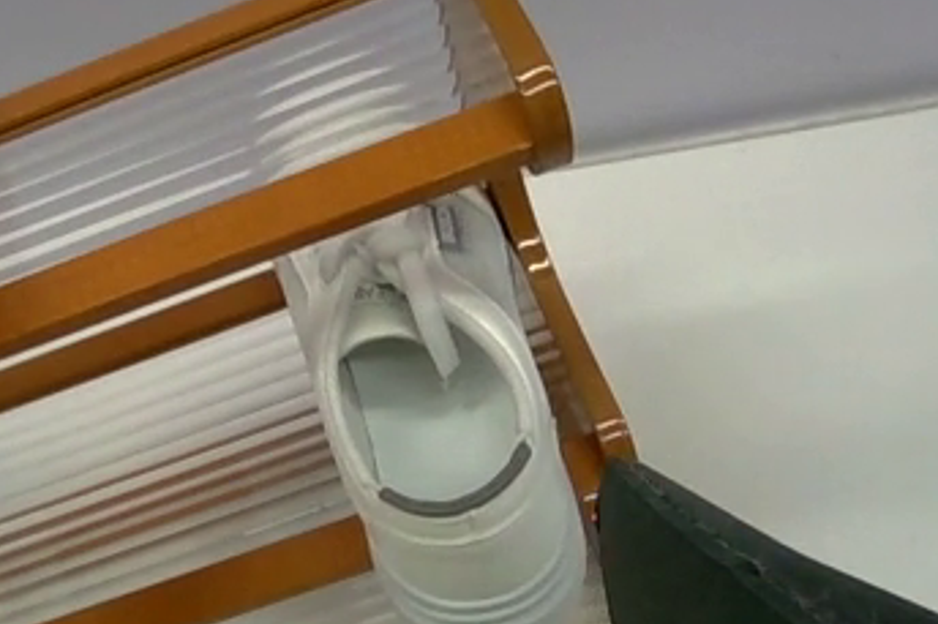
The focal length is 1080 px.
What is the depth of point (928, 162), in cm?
58.9
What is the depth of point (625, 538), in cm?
13.6
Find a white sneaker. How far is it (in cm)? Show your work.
Pixel: (404, 306)
Opposite edges: (338, 463), (547, 400)
Size in the image = sqrt((547 - 338)^2 + (463 - 400)^2) = 218 px
Physical size ≈ 6.5 cm
Depth = focal length * physical size / size in the image = 1080 * 6.5 / 218 = 32.2 cm
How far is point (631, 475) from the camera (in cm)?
13.8
